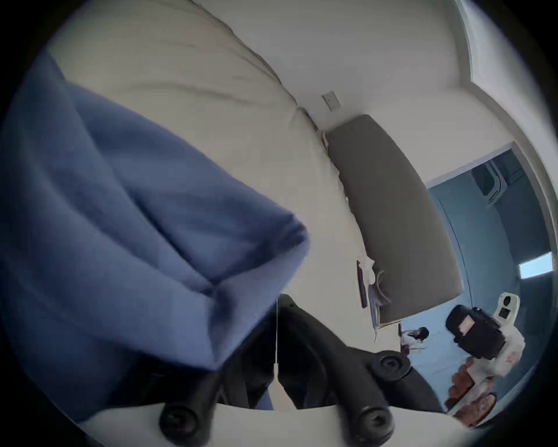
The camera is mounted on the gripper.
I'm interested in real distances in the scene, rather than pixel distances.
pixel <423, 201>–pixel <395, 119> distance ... 35 inches
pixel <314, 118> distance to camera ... 47 inches
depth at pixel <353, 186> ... 39 inches
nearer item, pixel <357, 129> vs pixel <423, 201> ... pixel <423, 201>
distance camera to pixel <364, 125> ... 42 inches
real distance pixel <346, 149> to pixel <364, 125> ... 12 inches
